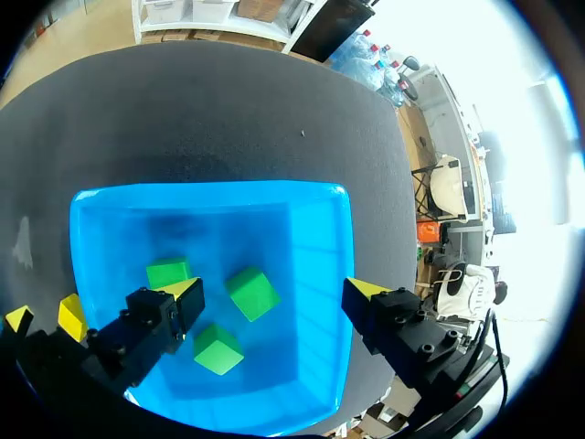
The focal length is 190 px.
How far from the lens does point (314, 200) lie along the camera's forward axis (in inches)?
4.38

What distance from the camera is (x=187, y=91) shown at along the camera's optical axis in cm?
15.1

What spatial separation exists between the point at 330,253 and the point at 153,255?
13.7 centimetres

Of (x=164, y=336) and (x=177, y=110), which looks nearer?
(x=164, y=336)

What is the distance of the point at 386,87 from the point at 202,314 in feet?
4.890

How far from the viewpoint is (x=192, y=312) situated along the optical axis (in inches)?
3.41

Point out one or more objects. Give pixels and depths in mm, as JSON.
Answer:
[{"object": "green cubes", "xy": [254, 294], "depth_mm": 128}]

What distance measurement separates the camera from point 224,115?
16.5cm

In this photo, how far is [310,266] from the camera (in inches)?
5.85

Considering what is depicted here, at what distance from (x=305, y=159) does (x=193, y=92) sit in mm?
139

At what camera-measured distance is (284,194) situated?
0.335 feet

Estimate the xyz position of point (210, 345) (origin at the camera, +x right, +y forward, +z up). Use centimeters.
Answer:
(-5.1, 11.2, -9.7)

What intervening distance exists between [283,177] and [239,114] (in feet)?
0.258

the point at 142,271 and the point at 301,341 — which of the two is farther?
the point at 301,341

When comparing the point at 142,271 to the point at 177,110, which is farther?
the point at 177,110

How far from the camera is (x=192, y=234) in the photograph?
0.471ft

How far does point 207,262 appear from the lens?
5.76 inches

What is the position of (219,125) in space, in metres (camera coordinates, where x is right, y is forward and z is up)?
(-0.057, 0.163, 0.083)
